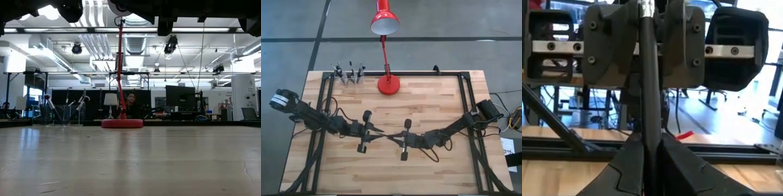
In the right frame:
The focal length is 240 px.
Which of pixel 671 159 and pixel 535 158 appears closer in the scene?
pixel 671 159

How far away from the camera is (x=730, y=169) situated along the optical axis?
0.567 m

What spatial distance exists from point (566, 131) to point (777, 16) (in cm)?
554.7

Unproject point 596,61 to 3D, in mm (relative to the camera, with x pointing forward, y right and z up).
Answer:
(163, -38, 25)

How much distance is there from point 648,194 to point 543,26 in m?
0.160

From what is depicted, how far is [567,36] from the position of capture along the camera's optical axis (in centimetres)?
19.2

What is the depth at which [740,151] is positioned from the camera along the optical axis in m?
0.644

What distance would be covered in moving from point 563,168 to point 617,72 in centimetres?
37.5

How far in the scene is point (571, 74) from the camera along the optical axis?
187mm

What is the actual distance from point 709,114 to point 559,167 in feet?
12.208

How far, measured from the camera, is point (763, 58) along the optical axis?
19.5cm

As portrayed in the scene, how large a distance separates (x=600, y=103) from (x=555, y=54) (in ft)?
9.884

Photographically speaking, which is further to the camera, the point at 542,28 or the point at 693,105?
the point at 693,105

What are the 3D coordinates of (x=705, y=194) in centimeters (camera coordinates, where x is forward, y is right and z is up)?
(5.9, 1.2, -2.3)

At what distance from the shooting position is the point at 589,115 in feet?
9.461

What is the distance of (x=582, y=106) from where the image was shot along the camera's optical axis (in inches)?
118.01

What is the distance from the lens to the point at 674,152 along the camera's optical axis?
0.276ft

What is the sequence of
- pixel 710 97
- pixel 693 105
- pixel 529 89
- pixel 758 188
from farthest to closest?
1. pixel 710 97
2. pixel 693 105
3. pixel 758 188
4. pixel 529 89

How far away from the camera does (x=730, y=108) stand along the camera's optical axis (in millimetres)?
4628

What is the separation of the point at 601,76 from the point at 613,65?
14 millimetres

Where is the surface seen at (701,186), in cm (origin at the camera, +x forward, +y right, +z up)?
(6.3, 1.2, -2.2)

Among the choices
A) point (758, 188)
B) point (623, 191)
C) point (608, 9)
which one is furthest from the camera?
point (758, 188)

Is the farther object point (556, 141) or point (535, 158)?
point (556, 141)
